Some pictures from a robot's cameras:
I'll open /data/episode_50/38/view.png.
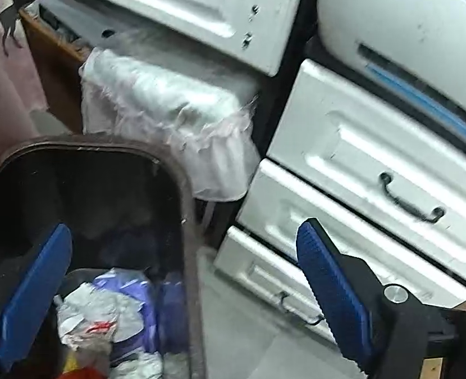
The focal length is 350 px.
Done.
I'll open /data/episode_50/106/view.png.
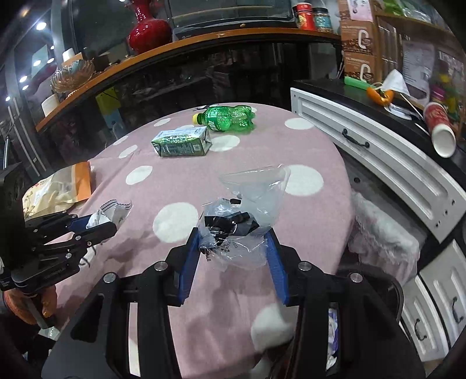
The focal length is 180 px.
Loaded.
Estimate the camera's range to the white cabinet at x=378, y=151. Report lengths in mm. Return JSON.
{"estimate_mm": 367}
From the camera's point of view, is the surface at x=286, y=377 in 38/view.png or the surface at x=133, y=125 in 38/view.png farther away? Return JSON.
{"estimate": "surface at x=286, y=377 in 38/view.png"}
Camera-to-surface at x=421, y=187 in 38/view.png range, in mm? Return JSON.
{"estimate_mm": 411}
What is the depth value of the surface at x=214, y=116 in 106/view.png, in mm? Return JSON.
{"estimate_mm": 383}
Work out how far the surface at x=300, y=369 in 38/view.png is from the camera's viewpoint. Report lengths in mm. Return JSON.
{"estimate_mm": 734}
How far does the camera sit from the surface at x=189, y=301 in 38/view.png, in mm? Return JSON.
{"estimate_mm": 266}
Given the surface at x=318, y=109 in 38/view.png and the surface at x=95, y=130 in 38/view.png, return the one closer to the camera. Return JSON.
{"estimate": "surface at x=318, y=109 in 38/view.png"}
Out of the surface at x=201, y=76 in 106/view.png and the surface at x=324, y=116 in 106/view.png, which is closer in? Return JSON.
{"estimate": "surface at x=324, y=116 in 106/view.png"}
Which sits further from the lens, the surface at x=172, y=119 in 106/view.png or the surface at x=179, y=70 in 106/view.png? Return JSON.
{"estimate": "surface at x=179, y=70 in 106/view.png"}
